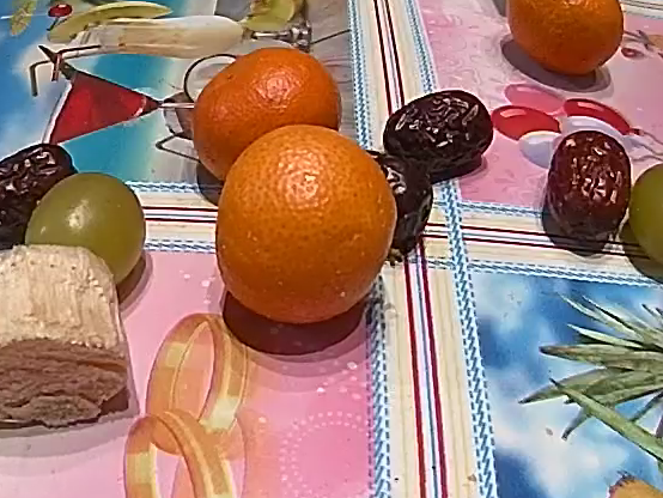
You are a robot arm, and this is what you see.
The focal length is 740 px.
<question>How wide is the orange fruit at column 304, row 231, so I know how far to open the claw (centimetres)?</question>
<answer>~3.0 centimetres</answer>
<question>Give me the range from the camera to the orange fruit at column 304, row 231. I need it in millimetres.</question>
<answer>~122 millimetres</answer>
